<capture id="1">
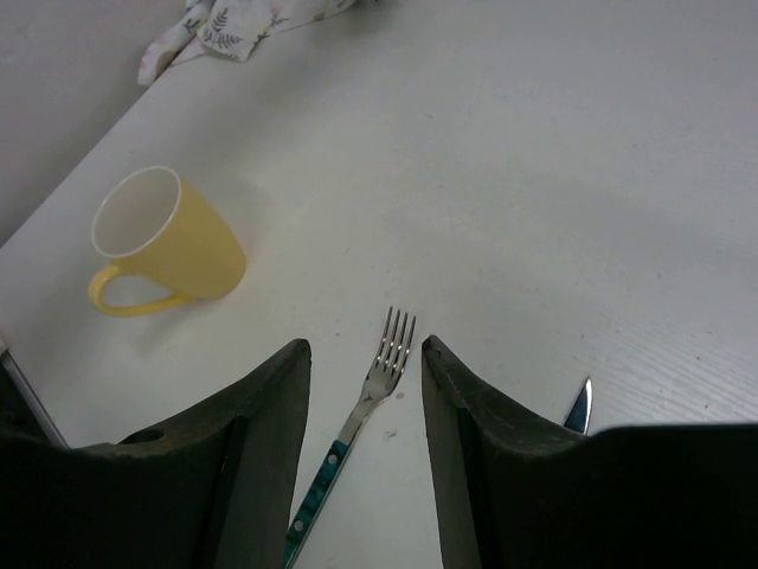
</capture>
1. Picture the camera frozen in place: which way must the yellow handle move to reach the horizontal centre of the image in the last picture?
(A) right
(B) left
(A)
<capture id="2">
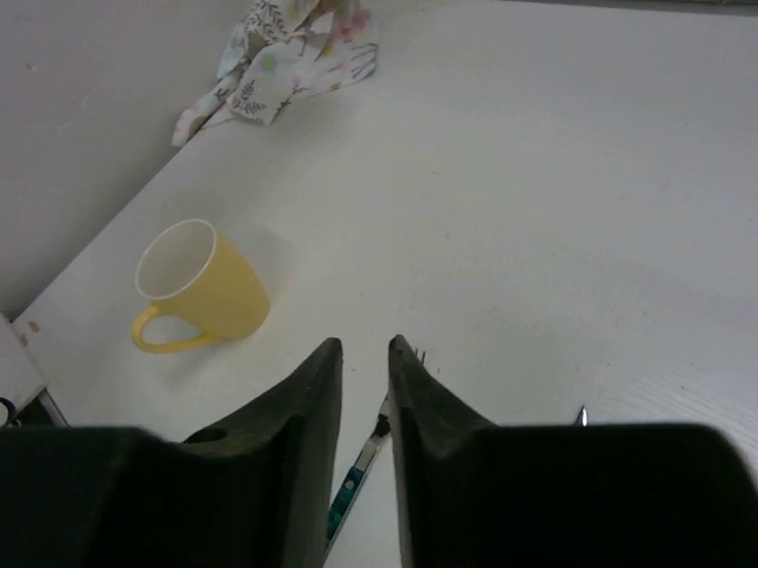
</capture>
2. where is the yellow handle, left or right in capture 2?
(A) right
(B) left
(B)
